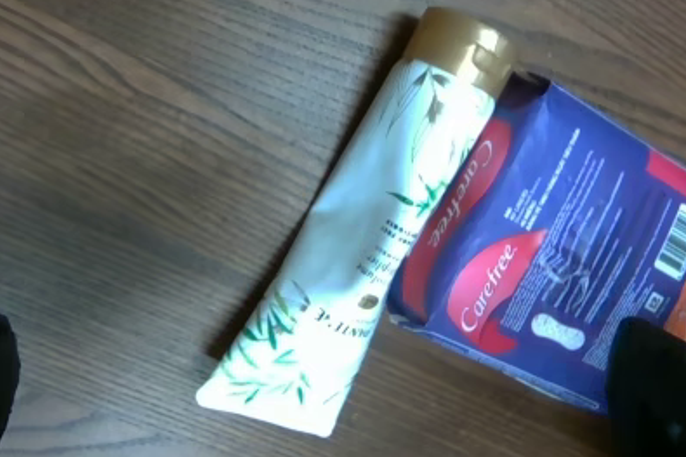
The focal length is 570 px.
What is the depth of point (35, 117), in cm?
25.0
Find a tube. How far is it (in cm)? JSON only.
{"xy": [280, 381], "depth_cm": 25.9}
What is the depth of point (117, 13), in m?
0.252
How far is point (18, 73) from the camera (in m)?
0.247
